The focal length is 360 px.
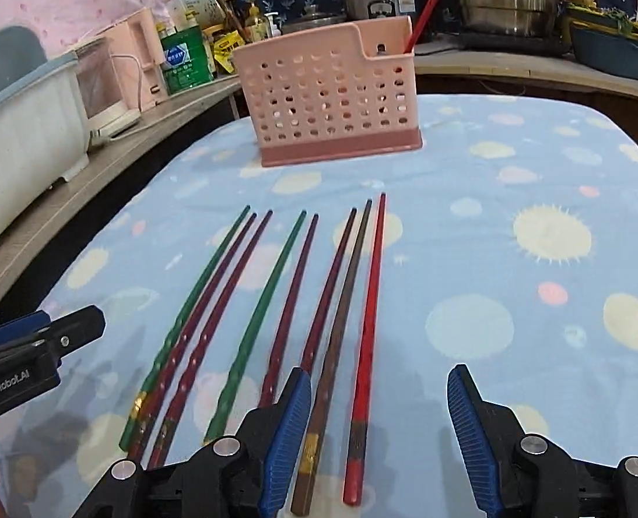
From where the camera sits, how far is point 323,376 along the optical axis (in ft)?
0.58

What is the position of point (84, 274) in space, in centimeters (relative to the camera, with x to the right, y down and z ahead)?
(-26.6, 1.1, 34.4)

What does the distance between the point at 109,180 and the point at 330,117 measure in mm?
305

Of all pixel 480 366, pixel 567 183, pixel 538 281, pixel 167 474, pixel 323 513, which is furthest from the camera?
pixel 567 183

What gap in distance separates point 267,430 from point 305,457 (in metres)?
0.08

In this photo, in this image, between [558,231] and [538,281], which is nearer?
[538,281]

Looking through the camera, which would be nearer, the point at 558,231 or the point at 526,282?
the point at 526,282

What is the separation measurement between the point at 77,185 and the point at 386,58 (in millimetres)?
419

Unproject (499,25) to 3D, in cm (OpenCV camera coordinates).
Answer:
(39.3, -57.1, 64.7)

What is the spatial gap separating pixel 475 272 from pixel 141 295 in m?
0.26

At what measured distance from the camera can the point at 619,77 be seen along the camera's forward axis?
50.2 centimetres

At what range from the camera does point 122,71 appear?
2.039 feet

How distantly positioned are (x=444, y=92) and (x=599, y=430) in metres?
0.68

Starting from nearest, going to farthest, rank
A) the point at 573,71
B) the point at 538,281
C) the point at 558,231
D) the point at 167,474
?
the point at 167,474, the point at 538,281, the point at 558,231, the point at 573,71

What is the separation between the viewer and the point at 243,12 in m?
1.01

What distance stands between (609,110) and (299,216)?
2.485 feet

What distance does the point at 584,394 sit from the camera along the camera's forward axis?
130 mm

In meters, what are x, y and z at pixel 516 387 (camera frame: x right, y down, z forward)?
(0.093, 0.061, 0.146)

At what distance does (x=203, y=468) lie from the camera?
67mm

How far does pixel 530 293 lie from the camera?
18.6 cm

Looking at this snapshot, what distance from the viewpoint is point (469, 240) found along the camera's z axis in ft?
0.77

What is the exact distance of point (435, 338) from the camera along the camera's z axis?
0.18m

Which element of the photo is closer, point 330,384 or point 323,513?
point 323,513
